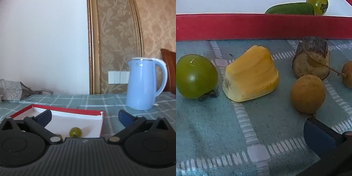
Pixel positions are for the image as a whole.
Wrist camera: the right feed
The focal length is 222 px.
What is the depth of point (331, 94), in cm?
18.7
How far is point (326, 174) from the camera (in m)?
0.063
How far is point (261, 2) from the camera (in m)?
0.345
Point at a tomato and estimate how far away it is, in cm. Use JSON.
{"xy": [195, 76], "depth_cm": 16.3}
